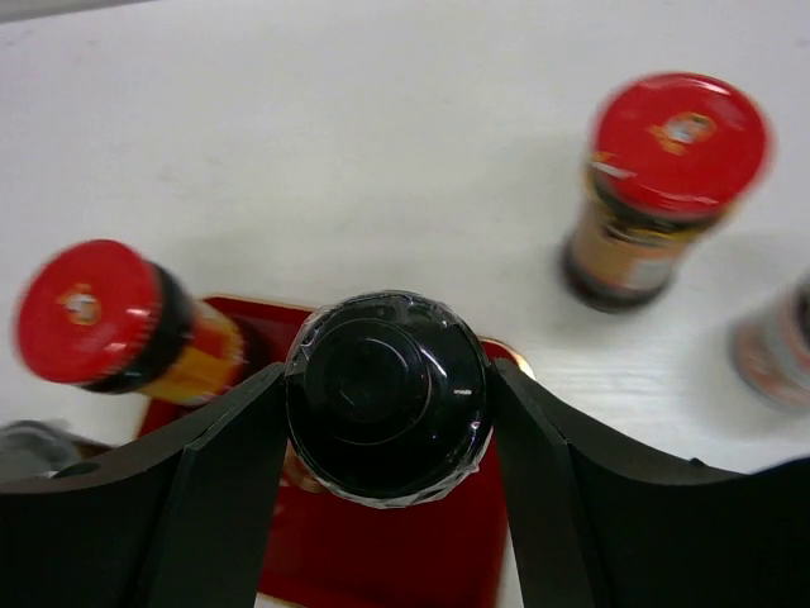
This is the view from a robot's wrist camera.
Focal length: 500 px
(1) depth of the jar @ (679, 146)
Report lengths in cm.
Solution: 19.1 cm
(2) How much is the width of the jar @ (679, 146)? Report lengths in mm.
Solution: 59 mm
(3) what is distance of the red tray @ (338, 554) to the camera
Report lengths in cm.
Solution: 28.8 cm
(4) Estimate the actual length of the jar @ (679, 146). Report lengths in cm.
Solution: 13.3 cm
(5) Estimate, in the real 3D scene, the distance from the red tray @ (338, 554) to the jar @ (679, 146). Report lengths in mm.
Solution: 270 mm
